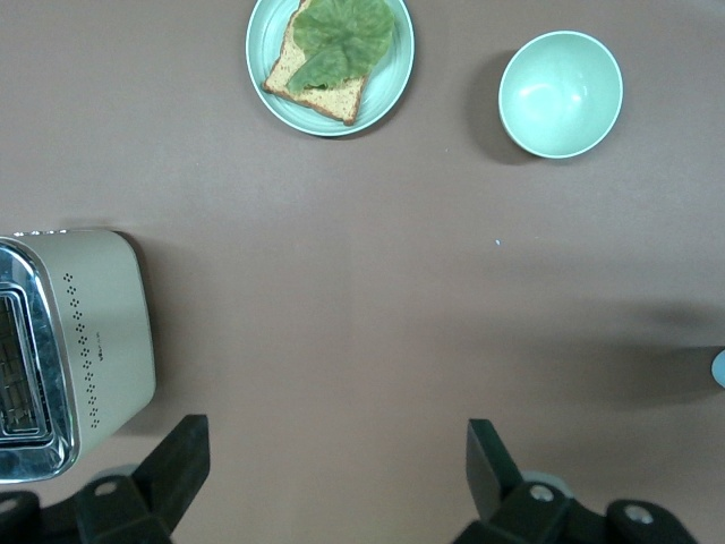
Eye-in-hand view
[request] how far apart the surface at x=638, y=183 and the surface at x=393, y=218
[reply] 0.304 m
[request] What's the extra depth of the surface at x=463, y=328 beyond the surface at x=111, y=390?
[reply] 0.081 m
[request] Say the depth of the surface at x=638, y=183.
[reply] 0.536 m
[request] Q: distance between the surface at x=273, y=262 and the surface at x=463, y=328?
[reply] 0.262 m
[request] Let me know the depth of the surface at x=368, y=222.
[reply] 0.560 m
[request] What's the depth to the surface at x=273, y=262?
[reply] 0.573 m
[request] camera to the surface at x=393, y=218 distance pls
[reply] 0.557 m
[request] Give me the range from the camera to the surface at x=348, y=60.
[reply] 0.500 m
